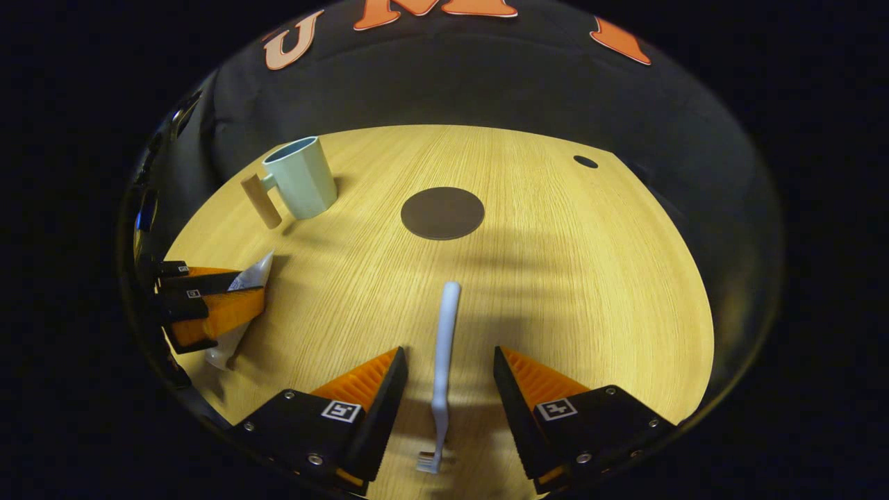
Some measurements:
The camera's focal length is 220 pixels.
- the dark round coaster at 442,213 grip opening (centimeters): 9
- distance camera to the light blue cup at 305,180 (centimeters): 20
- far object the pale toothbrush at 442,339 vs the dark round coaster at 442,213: dark round coaster
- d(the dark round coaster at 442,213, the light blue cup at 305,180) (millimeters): 164
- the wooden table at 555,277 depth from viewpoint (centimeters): 18
